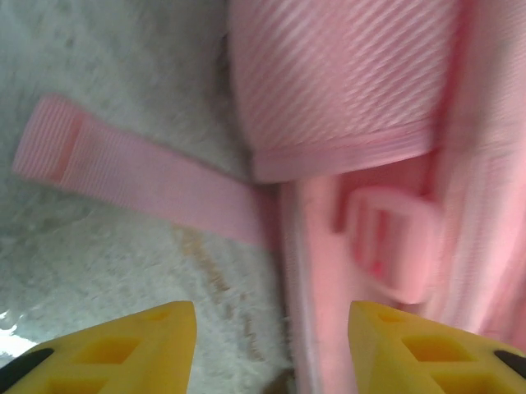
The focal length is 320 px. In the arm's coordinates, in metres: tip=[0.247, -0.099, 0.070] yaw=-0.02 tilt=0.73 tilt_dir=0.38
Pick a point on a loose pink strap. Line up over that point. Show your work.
Loose pink strap: at (149, 176)
Spot straight below the gripper: (183, 260)
Gap right in the image: about -0.013 m
Gap up in the image: about 0.037 m
Image right, in the arm's axes = (cos(yaw), sin(yaw)) = (cos(-0.02), sin(-0.02)) = (1.000, -0.020)
Image up, in the arm's axes = (-sin(yaw), cos(yaw)) = (0.020, 1.000)
Move = gap right * image right + gap up * image up = -0.013 * (1.000, -0.020) + 0.037 * (0.020, 1.000) = (-0.012, 0.037) m
New position = tip + move = (0.247, -0.099) + (-0.012, 0.037) = (0.235, -0.062) m
Length of the move = sqrt((-0.012)^2 + 0.037^2) = 0.039 m
Lined up before moving (within 0.02 m)? 0.039 >= 0.02, so no
